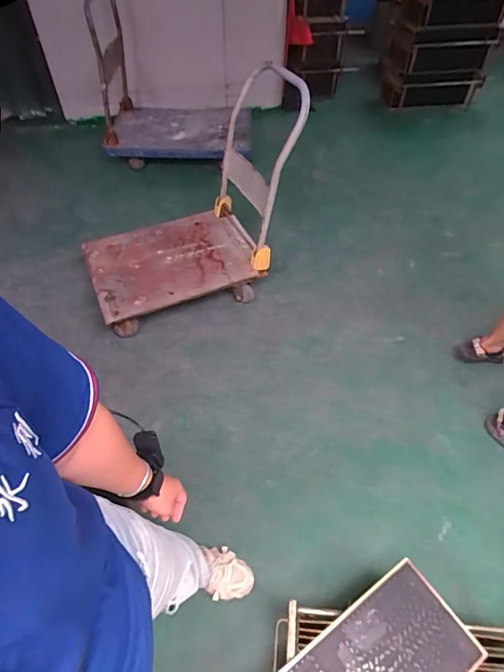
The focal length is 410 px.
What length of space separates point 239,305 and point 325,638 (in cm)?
119.5

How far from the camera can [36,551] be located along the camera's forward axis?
227 millimetres

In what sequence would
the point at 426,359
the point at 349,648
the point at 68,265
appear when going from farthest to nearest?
the point at 68,265 > the point at 426,359 > the point at 349,648

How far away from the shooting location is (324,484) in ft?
4.366

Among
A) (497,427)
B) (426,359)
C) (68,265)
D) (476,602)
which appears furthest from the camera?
(68,265)

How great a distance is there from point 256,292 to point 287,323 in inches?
8.75

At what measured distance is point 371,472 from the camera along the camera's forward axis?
1350 millimetres

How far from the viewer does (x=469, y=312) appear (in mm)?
1713

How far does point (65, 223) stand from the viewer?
2164 millimetres

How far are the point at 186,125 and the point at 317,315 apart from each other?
150.5 centimetres

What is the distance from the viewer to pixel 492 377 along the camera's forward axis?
1544mm

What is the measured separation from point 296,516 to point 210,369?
23.40 inches

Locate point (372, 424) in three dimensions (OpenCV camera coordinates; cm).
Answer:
(42.5, 31.4, 146.2)

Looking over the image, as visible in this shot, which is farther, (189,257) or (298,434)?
(189,257)

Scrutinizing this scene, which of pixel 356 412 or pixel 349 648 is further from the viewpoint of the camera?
pixel 356 412

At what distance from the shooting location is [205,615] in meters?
1.107

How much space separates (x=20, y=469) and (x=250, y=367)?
1359 millimetres

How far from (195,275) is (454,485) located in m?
1.174

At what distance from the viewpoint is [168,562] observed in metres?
0.620

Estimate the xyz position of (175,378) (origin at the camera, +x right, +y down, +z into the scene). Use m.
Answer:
(-0.284, 0.159, 1.537)

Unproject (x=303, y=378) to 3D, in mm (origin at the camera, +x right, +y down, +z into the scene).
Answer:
(195, 162, 1568)

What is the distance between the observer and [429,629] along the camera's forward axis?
2.957 ft
